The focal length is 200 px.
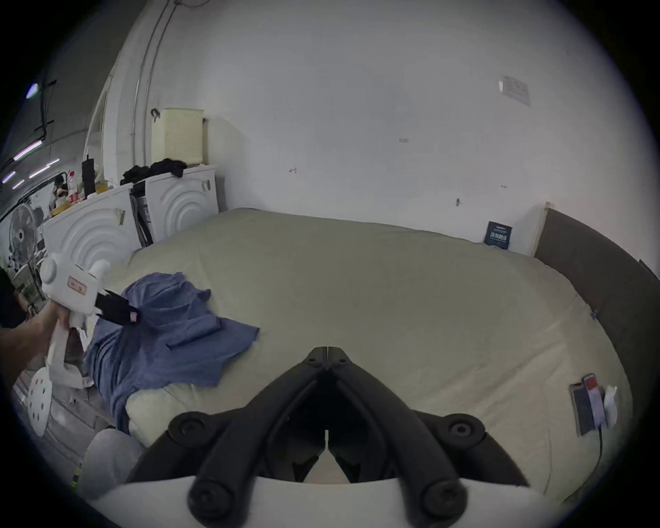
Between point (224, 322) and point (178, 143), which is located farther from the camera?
point (178, 143)

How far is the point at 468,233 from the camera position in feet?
3.070

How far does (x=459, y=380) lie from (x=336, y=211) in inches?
41.34

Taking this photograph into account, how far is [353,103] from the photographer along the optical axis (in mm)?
828

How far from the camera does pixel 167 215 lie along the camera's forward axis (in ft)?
2.880

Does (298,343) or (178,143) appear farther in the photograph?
(178,143)

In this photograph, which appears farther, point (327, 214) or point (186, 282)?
point (327, 214)

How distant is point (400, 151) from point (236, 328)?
105.6 cm

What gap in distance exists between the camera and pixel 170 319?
0.337 m

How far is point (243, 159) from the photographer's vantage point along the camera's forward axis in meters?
1.182

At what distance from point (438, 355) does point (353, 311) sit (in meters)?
0.195

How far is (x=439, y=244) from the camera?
2.532ft

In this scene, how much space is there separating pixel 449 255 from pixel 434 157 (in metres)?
0.553

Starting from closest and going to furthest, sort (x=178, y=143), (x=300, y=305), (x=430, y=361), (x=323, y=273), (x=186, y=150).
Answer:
(x=430, y=361) < (x=300, y=305) < (x=323, y=273) < (x=178, y=143) < (x=186, y=150)

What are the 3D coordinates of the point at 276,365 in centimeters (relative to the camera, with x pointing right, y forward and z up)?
(-8.7, 28.3, -16.4)

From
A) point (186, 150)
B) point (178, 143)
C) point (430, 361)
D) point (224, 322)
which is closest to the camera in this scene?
point (430, 361)

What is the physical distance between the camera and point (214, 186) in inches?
46.63

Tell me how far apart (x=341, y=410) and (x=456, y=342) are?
354 millimetres

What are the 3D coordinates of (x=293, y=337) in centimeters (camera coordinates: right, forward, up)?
(-6.7, 33.9, -13.3)

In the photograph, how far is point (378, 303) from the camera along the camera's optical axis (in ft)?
1.405

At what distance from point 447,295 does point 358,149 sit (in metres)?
0.878

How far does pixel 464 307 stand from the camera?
15.90 inches

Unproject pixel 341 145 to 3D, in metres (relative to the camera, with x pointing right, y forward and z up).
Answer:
(0.065, 0.961, 0.665)
